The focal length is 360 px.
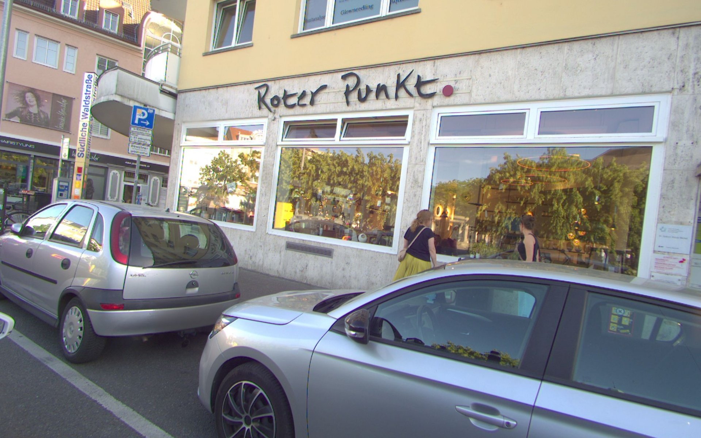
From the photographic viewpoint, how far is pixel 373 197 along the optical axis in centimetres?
1237

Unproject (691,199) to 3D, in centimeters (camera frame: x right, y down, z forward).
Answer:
(431, -36, 458)

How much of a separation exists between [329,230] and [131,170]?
2053cm

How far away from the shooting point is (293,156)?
8653 mm

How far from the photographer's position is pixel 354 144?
282 inches

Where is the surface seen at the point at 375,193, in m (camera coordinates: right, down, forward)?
(0.83, -1.16, 12.45)

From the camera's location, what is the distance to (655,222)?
4.80 m

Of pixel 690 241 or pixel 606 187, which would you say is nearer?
pixel 690 241

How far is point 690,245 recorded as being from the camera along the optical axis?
457cm

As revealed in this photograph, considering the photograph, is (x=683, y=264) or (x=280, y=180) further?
(x=280, y=180)

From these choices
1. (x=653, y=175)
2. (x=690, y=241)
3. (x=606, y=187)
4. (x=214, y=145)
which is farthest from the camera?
(x=606, y=187)

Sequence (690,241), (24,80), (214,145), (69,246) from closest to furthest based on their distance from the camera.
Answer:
(69,246), (690,241), (214,145), (24,80)

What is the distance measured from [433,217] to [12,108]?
2628cm

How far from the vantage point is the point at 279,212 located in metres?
8.45

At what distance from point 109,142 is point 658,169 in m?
28.0

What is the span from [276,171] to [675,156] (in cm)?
692

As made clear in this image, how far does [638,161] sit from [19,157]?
2971cm

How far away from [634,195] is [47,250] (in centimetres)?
954

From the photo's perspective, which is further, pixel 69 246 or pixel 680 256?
pixel 680 256

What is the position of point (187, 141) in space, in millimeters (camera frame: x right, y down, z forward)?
(-4616, -2358, 10134)

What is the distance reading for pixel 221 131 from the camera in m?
9.25

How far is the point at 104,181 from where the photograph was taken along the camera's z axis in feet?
78.8

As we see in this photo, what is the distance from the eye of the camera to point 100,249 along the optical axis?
3.21 meters
